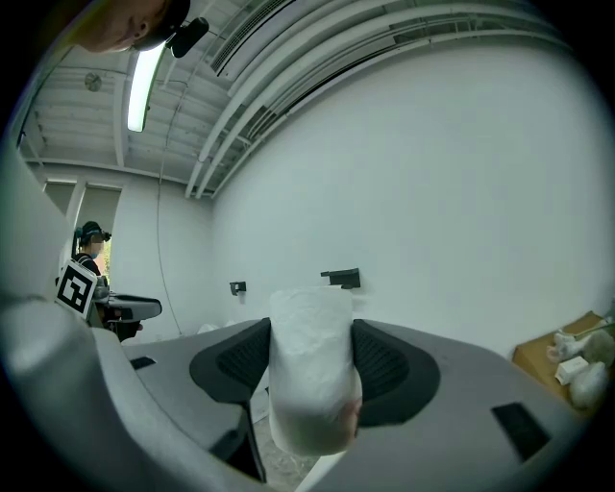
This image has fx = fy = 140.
The depth offset of the surface at (214,288) relative to the surface at (254,121) is 0.9 meters.
Of the surface at (336,184) and the surface at (234,166), the one farther from the camera is the surface at (234,166).
Along the camera's viewing axis, the surface at (276,153) is 1.2 meters out.
The surface at (287,318) sits 0.1 meters from the camera.
distance from the surface at (234,166) to the surface at (287,318) is roughly 2.1 meters
Going straight from the surface at (214,288) to the surface at (254,121) covers 2.4 meters.
From the lens, the surface at (248,159) is about 1.6 meters away.
